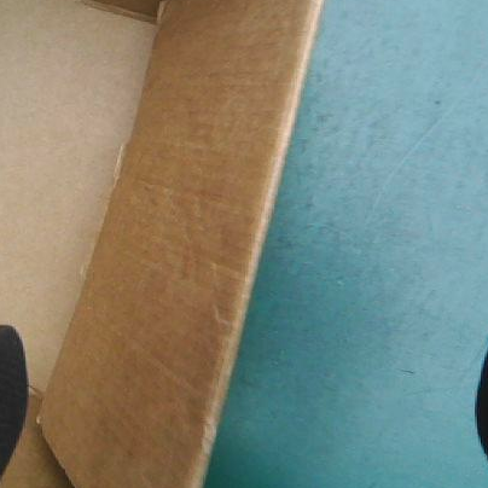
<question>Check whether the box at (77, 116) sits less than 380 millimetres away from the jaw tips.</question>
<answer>yes</answer>
